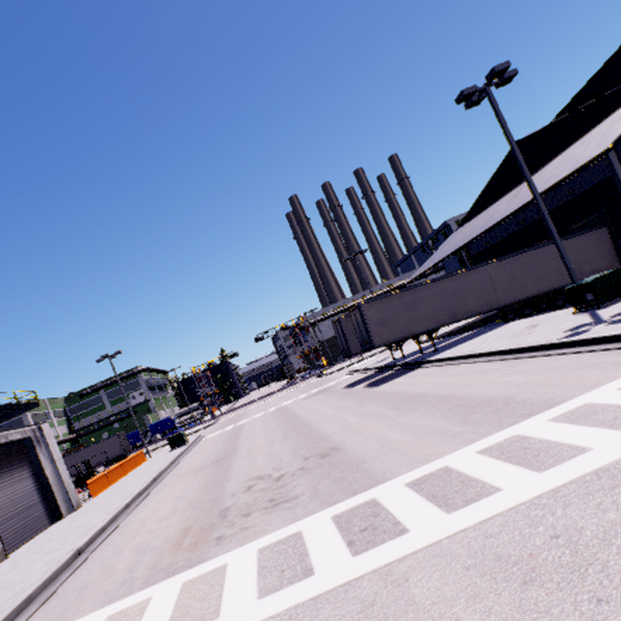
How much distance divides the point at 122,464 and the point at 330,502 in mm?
27089

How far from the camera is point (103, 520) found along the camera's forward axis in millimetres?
14766

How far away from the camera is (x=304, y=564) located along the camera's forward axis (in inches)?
241

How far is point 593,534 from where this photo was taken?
177 inches

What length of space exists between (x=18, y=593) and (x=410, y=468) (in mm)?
9687

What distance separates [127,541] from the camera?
11.5 metres

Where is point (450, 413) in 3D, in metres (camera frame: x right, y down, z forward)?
(3.52, 2.72, 11.67)

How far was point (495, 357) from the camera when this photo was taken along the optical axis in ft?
56.4

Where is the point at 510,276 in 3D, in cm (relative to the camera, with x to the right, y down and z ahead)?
(1138, -172, 2767)

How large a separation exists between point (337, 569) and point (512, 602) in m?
2.36

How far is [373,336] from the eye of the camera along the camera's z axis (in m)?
26.1

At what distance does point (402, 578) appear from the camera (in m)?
4.89

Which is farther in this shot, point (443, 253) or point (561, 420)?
point (443, 253)

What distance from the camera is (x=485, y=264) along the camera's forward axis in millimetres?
27577

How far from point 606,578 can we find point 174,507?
12.6 m

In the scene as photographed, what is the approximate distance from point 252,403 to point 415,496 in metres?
58.7

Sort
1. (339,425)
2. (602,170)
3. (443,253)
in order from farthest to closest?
(443,253)
(602,170)
(339,425)

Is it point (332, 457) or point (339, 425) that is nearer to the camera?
point (332, 457)

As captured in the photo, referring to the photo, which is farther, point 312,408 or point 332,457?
point 312,408

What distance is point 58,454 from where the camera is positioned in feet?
71.6

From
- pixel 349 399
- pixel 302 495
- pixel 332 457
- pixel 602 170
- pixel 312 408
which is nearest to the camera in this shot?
pixel 302 495

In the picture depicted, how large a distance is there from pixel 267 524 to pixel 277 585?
8.98 feet

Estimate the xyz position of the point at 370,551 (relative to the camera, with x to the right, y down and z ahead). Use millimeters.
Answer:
(791, 3252, 5792)
